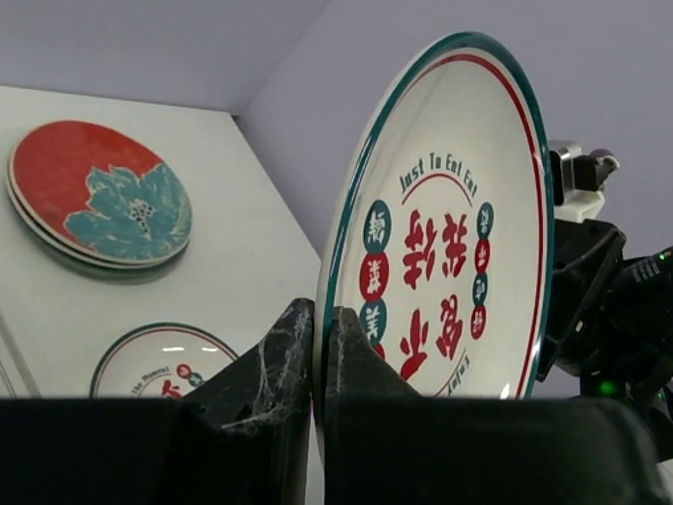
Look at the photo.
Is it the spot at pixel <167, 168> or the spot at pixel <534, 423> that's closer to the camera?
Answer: spot at pixel <534, 423>
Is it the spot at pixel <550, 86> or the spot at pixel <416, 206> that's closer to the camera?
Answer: spot at pixel <416, 206>
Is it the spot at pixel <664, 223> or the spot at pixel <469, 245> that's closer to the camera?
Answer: spot at pixel <469, 245>
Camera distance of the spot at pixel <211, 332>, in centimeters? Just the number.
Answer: 66
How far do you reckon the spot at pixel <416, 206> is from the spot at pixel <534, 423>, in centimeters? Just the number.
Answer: 15
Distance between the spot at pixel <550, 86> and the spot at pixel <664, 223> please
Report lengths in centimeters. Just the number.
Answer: 23
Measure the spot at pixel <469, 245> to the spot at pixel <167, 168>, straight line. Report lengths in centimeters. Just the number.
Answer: 58
